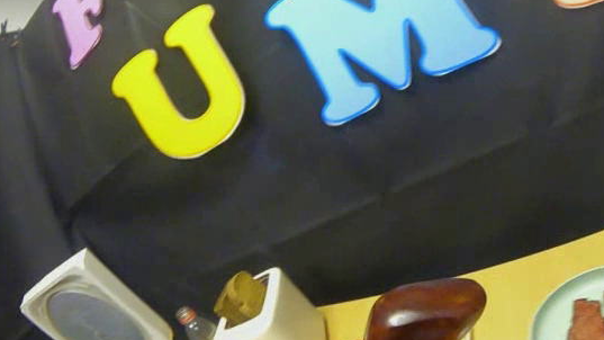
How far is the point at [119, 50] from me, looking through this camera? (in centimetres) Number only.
77.6
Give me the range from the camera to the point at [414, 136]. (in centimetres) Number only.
60.2
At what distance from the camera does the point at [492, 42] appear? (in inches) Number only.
19.6
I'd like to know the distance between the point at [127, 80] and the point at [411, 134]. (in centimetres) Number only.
66.4
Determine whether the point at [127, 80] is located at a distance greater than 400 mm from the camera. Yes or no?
Yes.
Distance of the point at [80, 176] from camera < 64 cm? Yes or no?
No.
